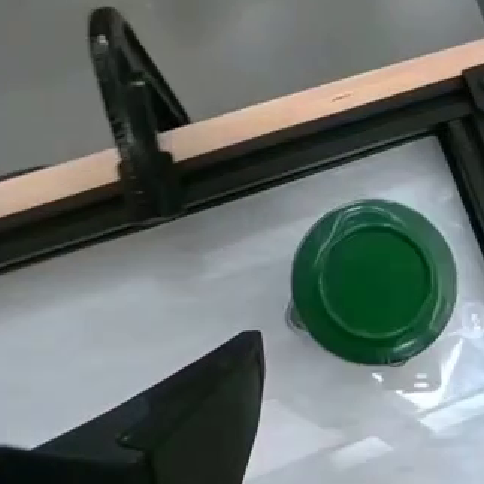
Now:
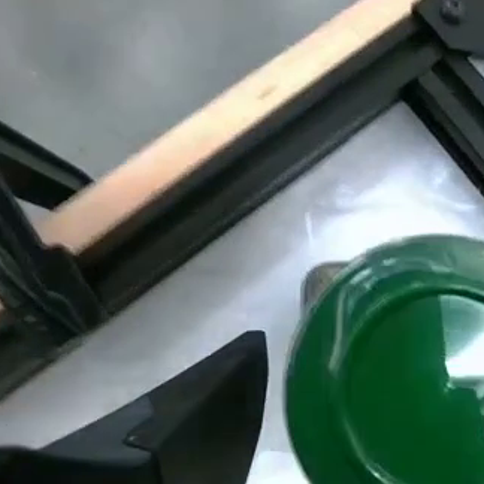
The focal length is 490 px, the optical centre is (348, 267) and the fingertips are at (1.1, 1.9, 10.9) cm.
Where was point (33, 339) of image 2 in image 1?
[132, 208]
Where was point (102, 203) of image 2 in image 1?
[202, 135]
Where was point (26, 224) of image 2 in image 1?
[152, 131]
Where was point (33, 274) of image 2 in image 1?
[148, 163]
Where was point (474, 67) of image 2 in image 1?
out of view
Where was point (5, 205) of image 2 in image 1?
[142, 115]
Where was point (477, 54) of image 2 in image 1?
out of view
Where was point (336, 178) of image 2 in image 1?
[370, 173]
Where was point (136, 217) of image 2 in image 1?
[221, 152]
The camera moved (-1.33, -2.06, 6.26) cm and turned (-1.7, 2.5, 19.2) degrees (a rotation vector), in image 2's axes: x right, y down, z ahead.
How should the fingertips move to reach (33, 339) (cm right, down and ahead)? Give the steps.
Same point in image 1: (132, 208)
Lens distortion: small
Corrected for the turn = (132, 208) rotated by (1.7, -2.5, -19.2) degrees = (96, 272)
Shift in y = 272 - 339 = -67 px
Pixels from centre = 272 - 267 = 5 px
Depth = (focal length * move down - pixels from centre * move ahead) / shift = (490 * (-2.06) - 5 * 6.26) / (-67) = (-1009.4 - 31.3) / (-67) = -1040.7 / (-67) = 15.5 cm
Right of the camera = (x - centre x) * depth / focal length = (33 - 348) * 15.5 / 490 = -10.0 cm
Down from the camera = (y - centre y) * depth / focal length = (339 - 267) * 15.5 / 490 = 2.3 cm
Offset = (right, down, depth) - fingertips = (-10.0, 2.3, 15.5) - (1.1, 1.9, 10.9) = (-11.1, 0.4, 4.6) cm
Is that point where the fingertips would close? no
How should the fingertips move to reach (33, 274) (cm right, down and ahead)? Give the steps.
Same point in image 1: (148, 163)
Lens distortion: small
Corrected for the turn = (148, 163) rotated by (1.7, -2.5, -19.2) degrees = (96, 223)
Shift in x = 96 - 33 = 63 px
Pixels from centre = 96 - 348 = -252 px
Depth = (focal length * move right - pixels from centre * move ahead) / shift = (490 * (-1.33) - (-252) * 6.26) / 63 = (-651.7 - (-1577.52)) / 63 = 925.82 / 63 = 14.7 cm
Right of the camera: about -9.6 cm
Down from the camera: about 0.2 cm
Offset = (right, down, depth) - fingertips = (-9.6, 0.2, 14.7) - (1.1, 1.9, 10.9) = (-10.7, -1.7, 3.8) cm
Is that point where the fingertips would close? no
